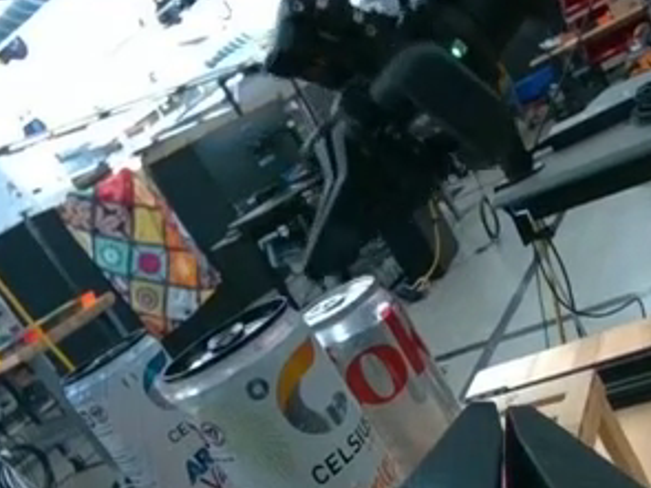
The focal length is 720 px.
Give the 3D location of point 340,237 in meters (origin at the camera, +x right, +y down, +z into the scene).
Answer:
(0.009, -0.003, 0.369)

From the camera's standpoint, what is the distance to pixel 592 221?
144.71 inches

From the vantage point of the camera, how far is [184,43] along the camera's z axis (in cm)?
542.7

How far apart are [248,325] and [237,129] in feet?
14.96

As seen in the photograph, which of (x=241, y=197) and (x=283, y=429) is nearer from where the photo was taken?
(x=283, y=429)

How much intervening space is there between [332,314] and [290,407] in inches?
2.33

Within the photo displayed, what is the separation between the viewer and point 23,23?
204.15 inches

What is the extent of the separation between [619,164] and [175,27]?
4.85 m

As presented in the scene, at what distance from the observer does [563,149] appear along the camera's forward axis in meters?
1.20

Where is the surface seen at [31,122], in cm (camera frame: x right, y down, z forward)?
(-195.6, -80.5, 528.4)

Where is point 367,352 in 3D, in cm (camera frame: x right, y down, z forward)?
(1.8, 4.5, 29.4)

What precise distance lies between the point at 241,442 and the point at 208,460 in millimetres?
171

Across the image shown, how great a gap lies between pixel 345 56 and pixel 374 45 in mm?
16

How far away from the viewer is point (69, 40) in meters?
5.25

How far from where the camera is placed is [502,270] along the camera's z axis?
3889 mm

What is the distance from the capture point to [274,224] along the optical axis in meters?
4.53

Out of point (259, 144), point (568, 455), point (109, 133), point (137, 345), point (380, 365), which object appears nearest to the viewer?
point (568, 455)

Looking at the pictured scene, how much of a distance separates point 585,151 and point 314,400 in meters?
0.96

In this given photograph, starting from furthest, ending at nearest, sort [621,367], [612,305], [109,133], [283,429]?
[109,133] → [612,305] → [621,367] → [283,429]

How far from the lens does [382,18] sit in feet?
1.23

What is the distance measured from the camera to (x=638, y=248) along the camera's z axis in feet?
9.88

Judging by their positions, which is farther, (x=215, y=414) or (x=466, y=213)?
(x=466, y=213)

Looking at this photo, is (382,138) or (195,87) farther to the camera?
(195,87)
